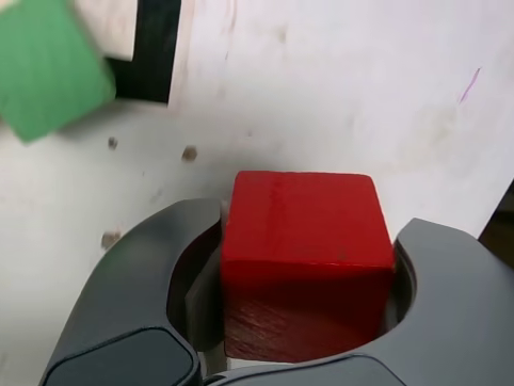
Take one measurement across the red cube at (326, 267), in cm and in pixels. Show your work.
True span ≈ 3.8 cm
Opposite edges: (220, 264), (392, 270)
Span in the image = √((392 - 220)² + (270 - 264)²) = 172 px
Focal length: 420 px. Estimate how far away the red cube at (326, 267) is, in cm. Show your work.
Depth = focal length × true span / span in the image = 420 × 3.8 / 172 = 9.3 cm
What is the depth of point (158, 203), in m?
0.22
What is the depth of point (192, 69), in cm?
19.1
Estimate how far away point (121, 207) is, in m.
0.22
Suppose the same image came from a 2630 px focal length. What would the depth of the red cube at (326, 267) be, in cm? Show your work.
Depth = focal length × true span / span in the image = 2630 × 3.8 / 172 = 58.1 cm
